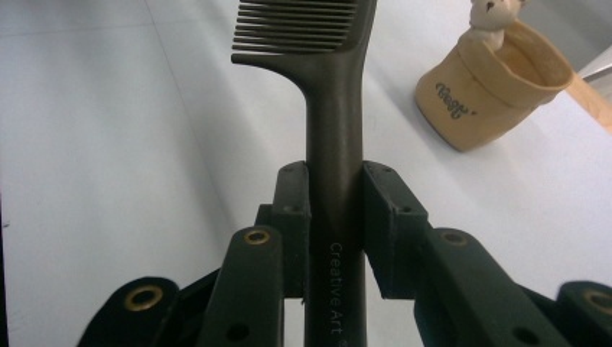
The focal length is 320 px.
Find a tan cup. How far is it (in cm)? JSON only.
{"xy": [487, 86], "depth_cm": 21.6}
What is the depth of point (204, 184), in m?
0.200
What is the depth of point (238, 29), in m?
0.098
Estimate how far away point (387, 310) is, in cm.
18.6
